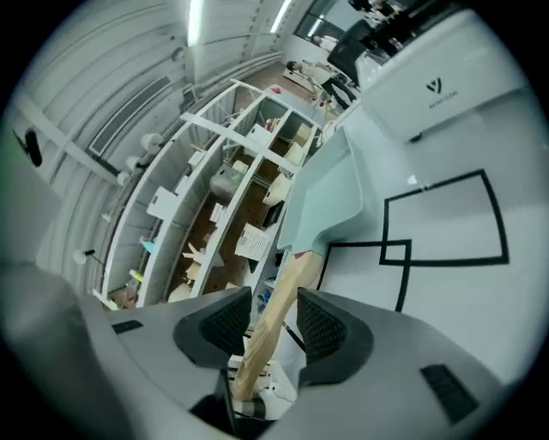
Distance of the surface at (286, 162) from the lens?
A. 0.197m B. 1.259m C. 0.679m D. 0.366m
B.
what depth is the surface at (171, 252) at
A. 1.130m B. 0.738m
A.
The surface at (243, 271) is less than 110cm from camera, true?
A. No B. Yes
A.
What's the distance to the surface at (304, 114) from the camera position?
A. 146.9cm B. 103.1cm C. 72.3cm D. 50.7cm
A.
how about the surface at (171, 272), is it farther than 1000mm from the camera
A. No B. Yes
B.
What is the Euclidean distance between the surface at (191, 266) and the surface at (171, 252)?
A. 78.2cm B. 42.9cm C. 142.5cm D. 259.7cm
B.
